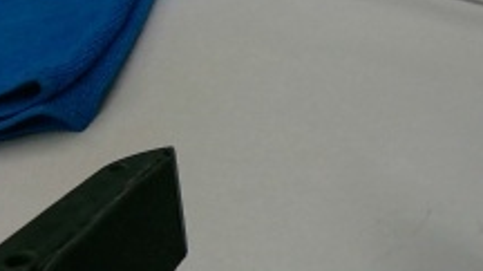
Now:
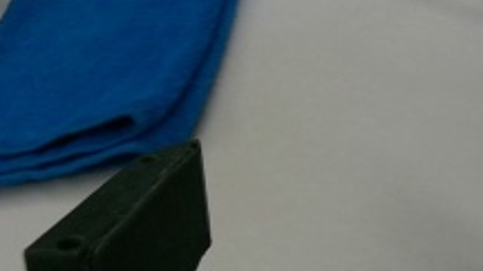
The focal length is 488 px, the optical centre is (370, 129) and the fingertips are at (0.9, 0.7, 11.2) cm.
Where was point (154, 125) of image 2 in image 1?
[61, 90]
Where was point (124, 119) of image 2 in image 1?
[32, 85]
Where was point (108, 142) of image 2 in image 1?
[20, 107]
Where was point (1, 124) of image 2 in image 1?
out of view
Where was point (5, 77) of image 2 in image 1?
out of view
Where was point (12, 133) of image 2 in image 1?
out of view
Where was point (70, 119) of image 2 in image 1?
out of view
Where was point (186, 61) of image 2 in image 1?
[97, 37]
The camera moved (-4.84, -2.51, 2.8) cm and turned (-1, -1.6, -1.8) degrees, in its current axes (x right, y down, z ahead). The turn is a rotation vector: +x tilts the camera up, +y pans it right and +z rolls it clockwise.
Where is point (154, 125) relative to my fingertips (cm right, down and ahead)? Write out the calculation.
Match in image 1: (61, 90)
Lens distortion: small
Without the rotation = (61, 90) rotated by (1, 1.6, 1.8) degrees = (81, 73)
Shift in x = 81 − 154 = -73 px
Pixels from centre = 81 − 370 = -289 px
Depth = (focal length × move right − pixels from centre × move ahead) / shift = (488 × (-4.84) − (-289) × 2.8) / (-73) = (-2361.92 − (-809.2)) / (-73) = -1552.72 / (-73) = 21.3 cm
Right of the camera = (x − centre x) × depth / focal length = (154 − 370) × 21.3 / 488 = -9.4 cm
Down from the camera = (y − centre y) × depth / focal length = (125 − 129) × 21.3 / 488 = -0.2 cm
From the fingertips = (right, down, depth) − fingertips = (-9.4, -0.2, 21.3) − (0.9, 0.7, 11.2) = (-10.3, -0.9, 10.1) cm
Between the fingers? no
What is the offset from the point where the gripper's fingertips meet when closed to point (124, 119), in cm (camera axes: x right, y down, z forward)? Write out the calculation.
Match in image 1: (32, 85)
Lens distortion: small
Without the rotation = (32, 85) rotated by (1, 1.6, 1.8) degrees = (53, 67)
Shift in x = 53 − 124 = -71 px
Pixels from centre = 53 − 370 = -317 px
Depth = (focal length × move right − pixels from centre × move ahead) / shift = (488 × (-4.84) − (-317) × 2.8) / (-71) = (-2361.92 − (-887.6)) / (-71) = -1474.32 / (-71) = 20.8 cm
Right of the camera = (x − centre x) × depth / focal length = (124 − 370) × 20.8 / 488 = -10.5 cm
Down from the camera = (y − centre y) × depth / focal length = (119 − 129) × 20.8 / 488 = -0.4 cm
From the fingertips = (right, down, depth) − fingertips = (-10.5, -0.4, 20.8) − (0.9, 0.7, 11.2) = (-11.4, -1.1, 9.6) cm
Between the fingers? no
